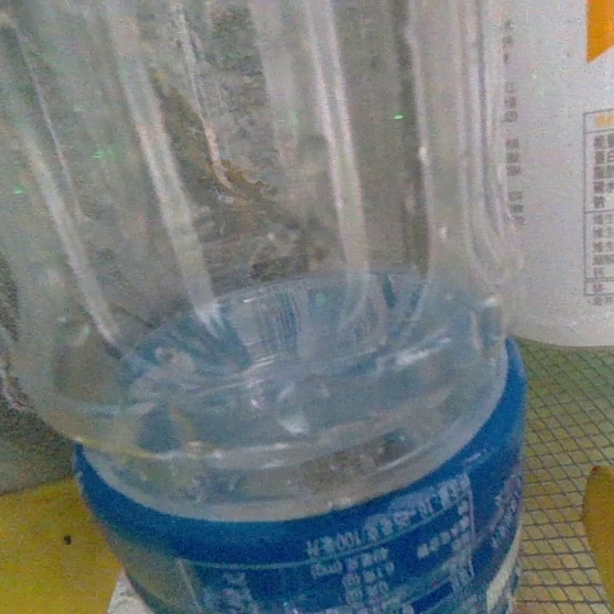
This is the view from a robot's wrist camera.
Robot gripper question: is the orange label at (613, 22) within 73 millimeters of the fingertips in a straight line?
no
Compared to the orange label at (613, 22), is the blue label at (315, 537) more to the left or to the right in this photo?
left
Destination is the blue label at (315, 537). Moving the orange label at (613, 22) there: closer to the camera or farther from the camera?
closer
Compared to the orange label at (613, 22), is the blue label at (315, 537) down or up on screen?
down
